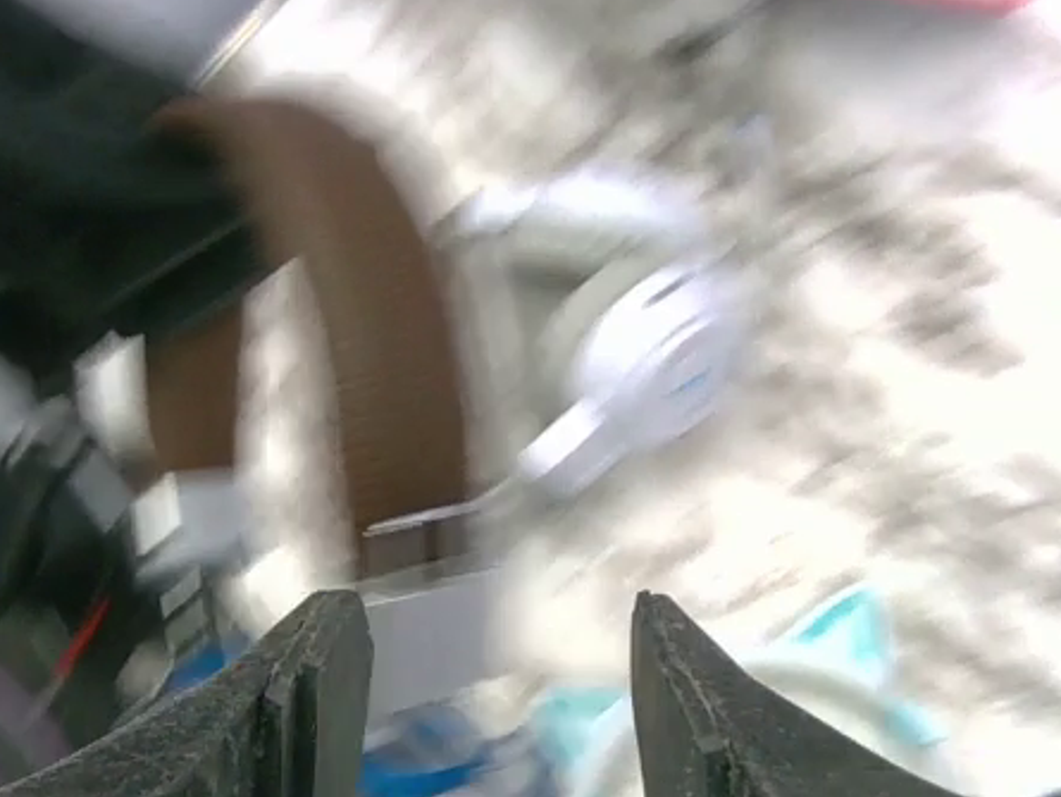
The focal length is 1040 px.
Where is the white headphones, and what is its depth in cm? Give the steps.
Location: (642, 335)
Endpoints: (567, 176), (649, 448)
Size in pixels = √((649 − 567)² + (448 − 176)²) = 284 px
True size ≈ 13.9 cm
Distance = focal length × true size / size in pixels = 1040 × 13.9 / 284 = 50.9 cm
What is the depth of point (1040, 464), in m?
0.498
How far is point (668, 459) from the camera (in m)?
0.555
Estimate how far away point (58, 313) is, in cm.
22.8
